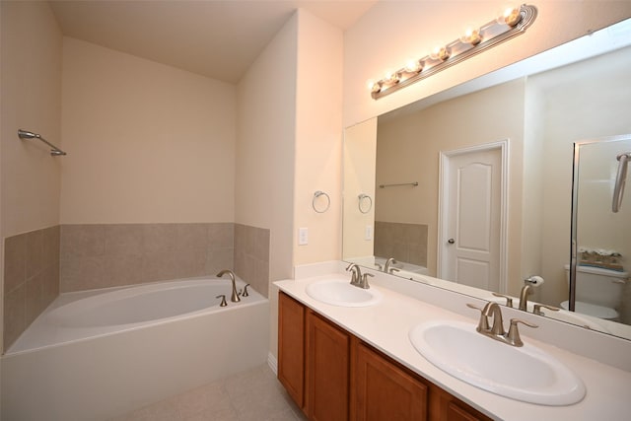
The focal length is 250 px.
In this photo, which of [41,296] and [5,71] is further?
[41,296]

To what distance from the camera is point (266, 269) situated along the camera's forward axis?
219cm

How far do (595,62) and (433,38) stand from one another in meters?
0.76

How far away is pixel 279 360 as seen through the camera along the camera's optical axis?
1709mm

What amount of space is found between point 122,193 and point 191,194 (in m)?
0.61

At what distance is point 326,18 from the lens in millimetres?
1885

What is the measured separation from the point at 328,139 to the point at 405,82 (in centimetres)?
67

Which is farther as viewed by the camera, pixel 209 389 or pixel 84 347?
pixel 209 389

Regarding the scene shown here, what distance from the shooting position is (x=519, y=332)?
997mm

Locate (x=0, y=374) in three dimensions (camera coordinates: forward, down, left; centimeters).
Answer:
(128, 85, 164)

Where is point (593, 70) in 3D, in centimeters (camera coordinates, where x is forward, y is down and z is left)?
(92, -52, -103)

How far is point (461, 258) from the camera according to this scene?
1.30 metres

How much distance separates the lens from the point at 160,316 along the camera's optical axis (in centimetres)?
241

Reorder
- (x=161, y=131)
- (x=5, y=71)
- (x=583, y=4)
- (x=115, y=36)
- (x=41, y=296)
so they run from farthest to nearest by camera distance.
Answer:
(x=161, y=131)
(x=115, y=36)
(x=41, y=296)
(x=5, y=71)
(x=583, y=4)

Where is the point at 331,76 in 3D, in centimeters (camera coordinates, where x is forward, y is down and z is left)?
(198, -108, -13)

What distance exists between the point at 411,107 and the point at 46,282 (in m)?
2.93

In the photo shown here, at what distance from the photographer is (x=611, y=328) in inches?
33.6

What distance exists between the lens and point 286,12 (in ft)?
6.00

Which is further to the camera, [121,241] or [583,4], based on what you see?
[121,241]

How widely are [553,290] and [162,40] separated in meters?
3.17

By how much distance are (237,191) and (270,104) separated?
1.15 m

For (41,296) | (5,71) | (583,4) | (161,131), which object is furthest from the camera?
(161,131)

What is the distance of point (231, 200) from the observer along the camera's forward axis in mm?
2967
